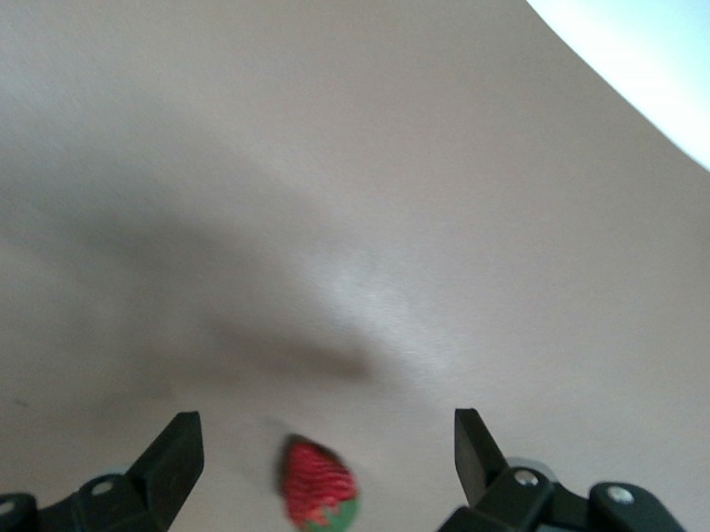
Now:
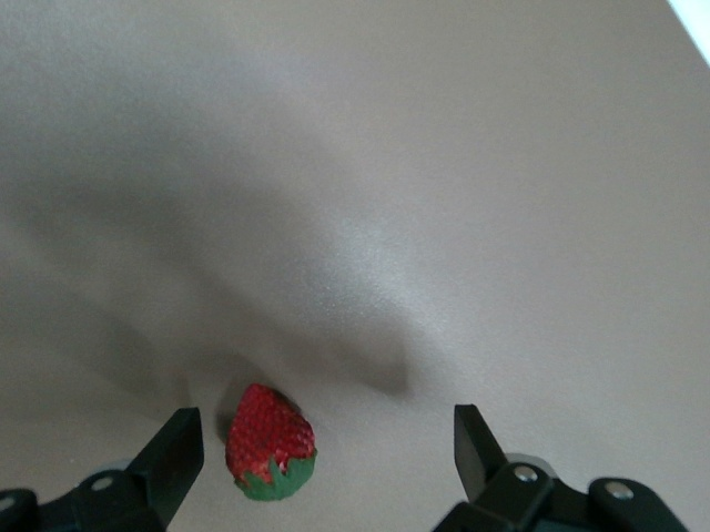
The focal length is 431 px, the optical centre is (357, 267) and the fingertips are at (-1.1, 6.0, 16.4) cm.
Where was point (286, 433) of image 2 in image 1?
[331, 481]
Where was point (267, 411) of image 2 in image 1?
[314, 466]
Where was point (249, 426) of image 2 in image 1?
[300, 480]
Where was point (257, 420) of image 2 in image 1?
[307, 474]
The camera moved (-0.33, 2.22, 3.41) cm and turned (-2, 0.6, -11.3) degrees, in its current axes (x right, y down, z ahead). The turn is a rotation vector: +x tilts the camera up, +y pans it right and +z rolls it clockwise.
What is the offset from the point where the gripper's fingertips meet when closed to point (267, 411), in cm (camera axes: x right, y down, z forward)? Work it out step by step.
Match in image 1: (314, 466)
Lens distortion: small
With the camera's turn undone = (314, 466) rotated by (2, -0.6, 11.3) degrees = (274, 436)
Parallax in y = 436 - 411 = 25 px
Pixels from centre = 436 - 267 = 169 px
Depth = (focal length × move down - pixels from centre × move ahead) / parallax = (431 × 2.22 - 169 × 3.41) / 25 = (956.82 - 576.29) / 25 = 380.53 / 25 = 15.2 cm
Right of the camera = (x - centre x) × depth / focal length = (267 - 357) × 15.2 / 431 = -3.2 cm
Down from the camera = (y - centre y) × depth / focal length = (411 - 267) × 15.2 / 431 = 5.1 cm
From the fingertips = (right, down, depth) - fingertips = (-3.2, 5.1, 15.2) - (-1.1, 6.0, 16.4) = (-2.1, -0.9, -1.2) cm
Between the fingers? maybe
